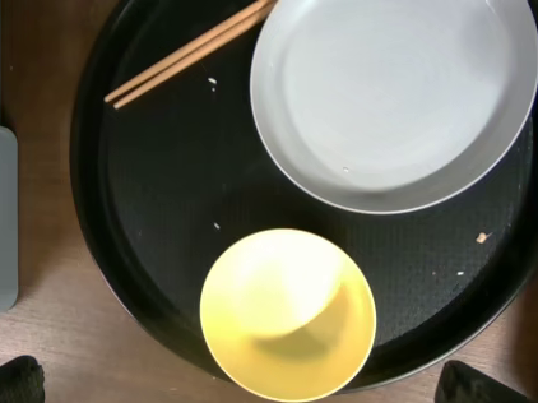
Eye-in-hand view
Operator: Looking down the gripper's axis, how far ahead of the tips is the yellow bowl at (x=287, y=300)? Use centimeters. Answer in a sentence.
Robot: Counting only the direction the gripper points, the yellow bowl at (x=287, y=300) is ahead of the jaw tips by 20.0 centimeters.
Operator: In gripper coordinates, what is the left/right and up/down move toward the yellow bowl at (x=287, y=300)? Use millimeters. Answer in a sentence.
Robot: To center the yellow bowl at (x=287, y=300) on the tool axis, the gripper moves 38 millimeters to the right and 114 millimeters down.
